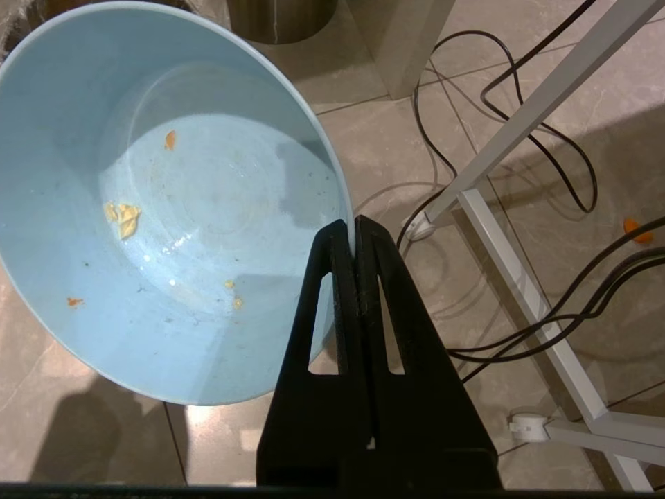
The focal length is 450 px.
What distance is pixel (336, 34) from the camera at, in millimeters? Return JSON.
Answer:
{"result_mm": 831}
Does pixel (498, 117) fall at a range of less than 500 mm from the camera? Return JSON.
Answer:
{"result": false}
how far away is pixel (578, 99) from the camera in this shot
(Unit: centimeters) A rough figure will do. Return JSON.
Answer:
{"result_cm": 85}
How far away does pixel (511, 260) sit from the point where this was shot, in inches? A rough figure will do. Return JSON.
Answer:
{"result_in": 23}
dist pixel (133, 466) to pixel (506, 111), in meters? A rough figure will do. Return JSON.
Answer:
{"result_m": 0.83}
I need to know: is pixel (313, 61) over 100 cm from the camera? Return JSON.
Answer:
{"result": false}
